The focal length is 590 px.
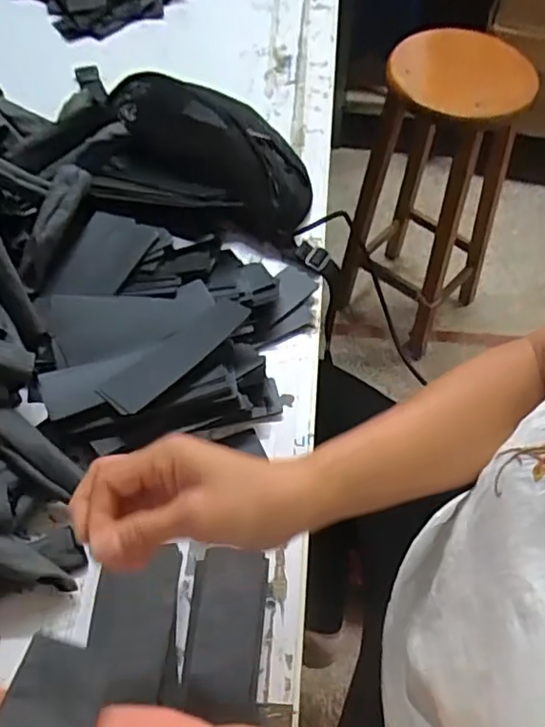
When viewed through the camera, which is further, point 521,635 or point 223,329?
point 223,329

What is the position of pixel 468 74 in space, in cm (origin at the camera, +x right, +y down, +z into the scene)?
(38.6, -54.4, 124.8)

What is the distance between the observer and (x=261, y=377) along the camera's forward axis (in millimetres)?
583

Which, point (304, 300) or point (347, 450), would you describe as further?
point (304, 300)

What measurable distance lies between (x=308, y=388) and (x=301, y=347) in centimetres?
5.2

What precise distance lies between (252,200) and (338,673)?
0.93m

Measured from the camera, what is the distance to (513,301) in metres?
1.66

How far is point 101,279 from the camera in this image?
2.073 feet

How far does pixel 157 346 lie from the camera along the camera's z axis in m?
0.58

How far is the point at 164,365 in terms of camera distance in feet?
1.86

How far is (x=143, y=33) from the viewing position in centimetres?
96.6

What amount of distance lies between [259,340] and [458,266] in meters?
1.19

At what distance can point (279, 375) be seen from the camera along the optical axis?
0.60 metres

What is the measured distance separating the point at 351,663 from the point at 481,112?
1.08m

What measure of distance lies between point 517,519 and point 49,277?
511mm

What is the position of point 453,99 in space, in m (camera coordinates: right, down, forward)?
(0.355, -0.495, 1.237)

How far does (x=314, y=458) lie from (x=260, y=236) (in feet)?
1.29

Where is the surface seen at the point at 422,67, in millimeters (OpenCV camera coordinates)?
(291, -544, 1227)

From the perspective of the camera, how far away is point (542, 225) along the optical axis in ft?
6.13

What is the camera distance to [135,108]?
2.467 feet

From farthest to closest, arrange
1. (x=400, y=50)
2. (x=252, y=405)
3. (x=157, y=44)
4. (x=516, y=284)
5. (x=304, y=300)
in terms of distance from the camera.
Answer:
(x=516, y=284)
(x=400, y=50)
(x=157, y=44)
(x=304, y=300)
(x=252, y=405)

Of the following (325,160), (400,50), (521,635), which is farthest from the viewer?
(400,50)

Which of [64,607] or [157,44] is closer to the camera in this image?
[64,607]
